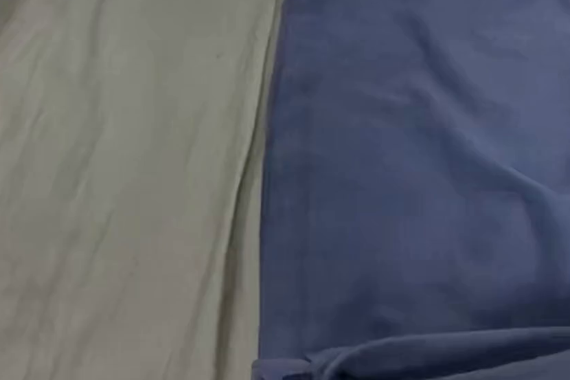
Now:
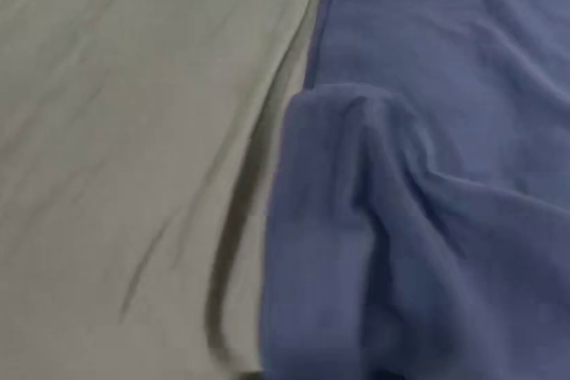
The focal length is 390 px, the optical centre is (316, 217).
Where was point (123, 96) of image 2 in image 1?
[127, 230]
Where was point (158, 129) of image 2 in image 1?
[159, 258]
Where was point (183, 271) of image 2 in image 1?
[198, 370]
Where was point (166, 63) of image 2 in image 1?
[153, 193]
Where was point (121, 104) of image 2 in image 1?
[127, 237]
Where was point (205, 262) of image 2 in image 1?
[211, 362]
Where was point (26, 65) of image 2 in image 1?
[44, 203]
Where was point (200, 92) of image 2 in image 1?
[184, 219]
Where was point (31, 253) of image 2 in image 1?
[90, 366]
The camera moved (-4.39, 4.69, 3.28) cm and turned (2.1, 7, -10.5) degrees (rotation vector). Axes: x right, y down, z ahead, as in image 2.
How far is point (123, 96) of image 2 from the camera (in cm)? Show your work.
Match in image 1: (127, 230)
Lens distortion: too large to triangulate
Estimated depth ≈ 15.7 cm
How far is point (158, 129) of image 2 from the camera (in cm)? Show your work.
Match in image 1: (159, 258)
Lens distortion: too large to triangulate
Estimated depth ≈ 15.0 cm
